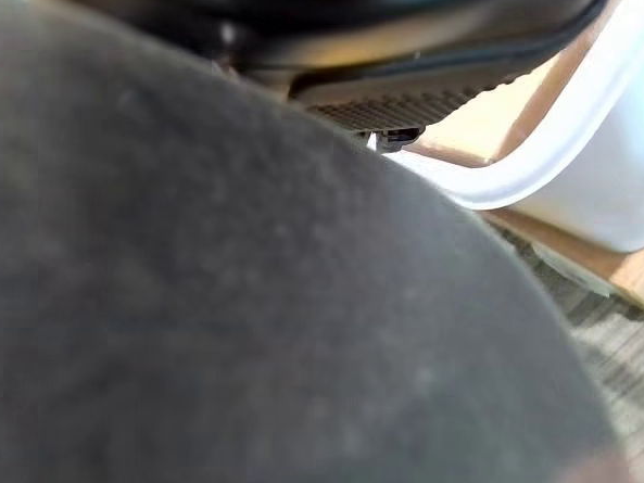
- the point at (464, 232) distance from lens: 2.7 inches
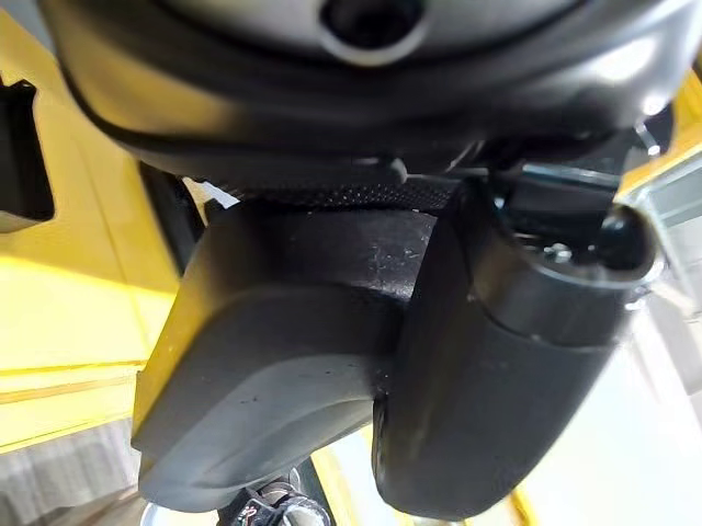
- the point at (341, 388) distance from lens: 3.9 inches
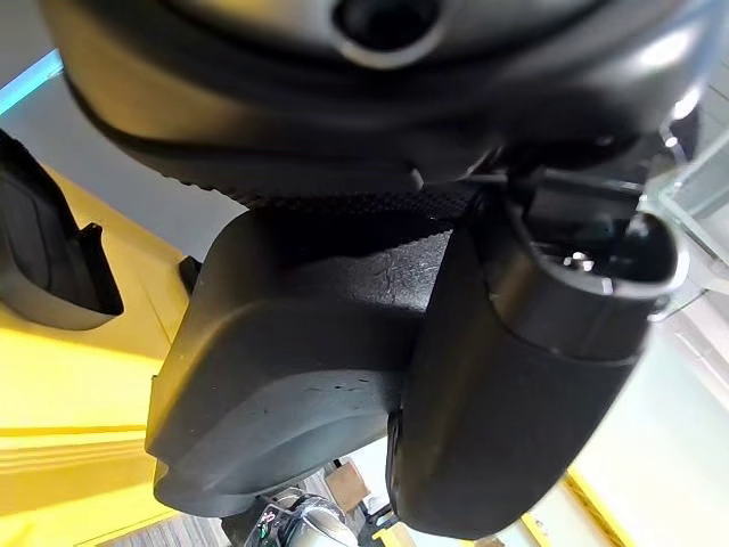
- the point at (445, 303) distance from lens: 2.6 inches
